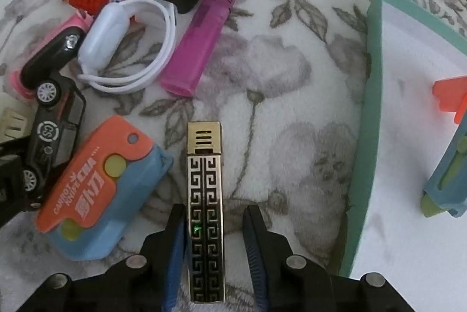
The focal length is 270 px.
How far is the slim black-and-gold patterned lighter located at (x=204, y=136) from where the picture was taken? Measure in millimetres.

The slim black-and-gold patterned lighter located at (x=204, y=136) lies at roughly 116 millimetres from the camera.

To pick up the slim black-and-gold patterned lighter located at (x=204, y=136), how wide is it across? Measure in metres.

The width of the slim black-and-gold patterned lighter located at (x=204, y=136) is 0.014 metres.

